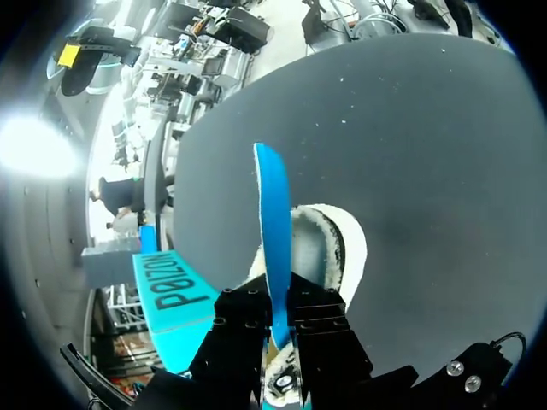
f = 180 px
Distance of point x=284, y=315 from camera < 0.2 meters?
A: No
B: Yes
B
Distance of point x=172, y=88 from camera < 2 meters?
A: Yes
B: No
B
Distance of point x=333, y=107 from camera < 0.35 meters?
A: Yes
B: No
A
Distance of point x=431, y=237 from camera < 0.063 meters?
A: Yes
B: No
B
